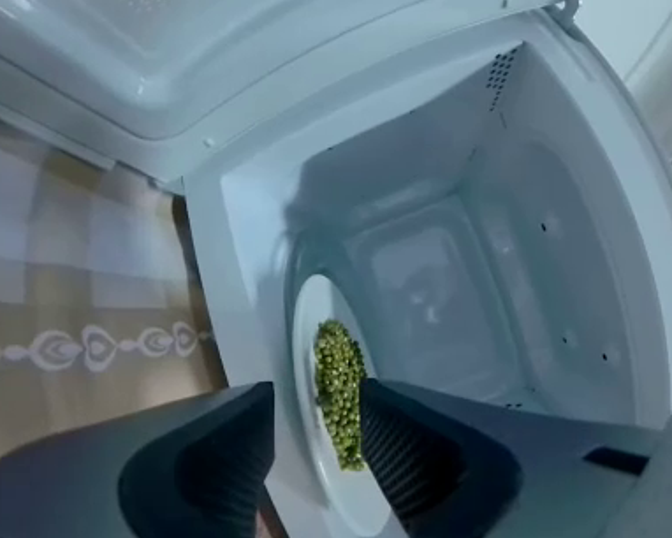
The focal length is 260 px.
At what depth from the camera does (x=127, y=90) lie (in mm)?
71

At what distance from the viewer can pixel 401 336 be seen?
361 millimetres

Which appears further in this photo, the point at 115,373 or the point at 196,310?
the point at 196,310

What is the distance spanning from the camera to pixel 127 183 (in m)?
0.11

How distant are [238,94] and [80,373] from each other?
0.419 ft

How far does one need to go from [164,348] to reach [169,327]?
0.037ft

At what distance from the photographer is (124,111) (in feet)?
0.25

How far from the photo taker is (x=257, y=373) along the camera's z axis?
0.374 ft

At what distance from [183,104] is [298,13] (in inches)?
2.30

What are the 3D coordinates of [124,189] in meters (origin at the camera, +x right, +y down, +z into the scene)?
(-0.108, -0.041, 0.109)

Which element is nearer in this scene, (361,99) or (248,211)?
(361,99)

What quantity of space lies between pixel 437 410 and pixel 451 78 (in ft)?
0.48

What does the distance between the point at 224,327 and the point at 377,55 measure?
14.3cm

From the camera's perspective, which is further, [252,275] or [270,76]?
[252,275]

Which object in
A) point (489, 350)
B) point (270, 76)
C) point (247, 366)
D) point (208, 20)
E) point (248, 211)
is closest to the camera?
point (208, 20)

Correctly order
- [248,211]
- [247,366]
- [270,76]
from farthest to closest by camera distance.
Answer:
[248,211] > [247,366] > [270,76]

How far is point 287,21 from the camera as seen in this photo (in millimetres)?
74

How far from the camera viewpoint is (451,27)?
0.09 metres

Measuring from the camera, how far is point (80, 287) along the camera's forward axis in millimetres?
78

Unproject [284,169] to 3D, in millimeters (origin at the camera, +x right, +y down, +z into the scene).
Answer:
(-30, -58, 146)

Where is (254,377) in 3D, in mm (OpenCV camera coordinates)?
(-37, 50, 114)

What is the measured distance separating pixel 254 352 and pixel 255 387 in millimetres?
28

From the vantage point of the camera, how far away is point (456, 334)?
346mm
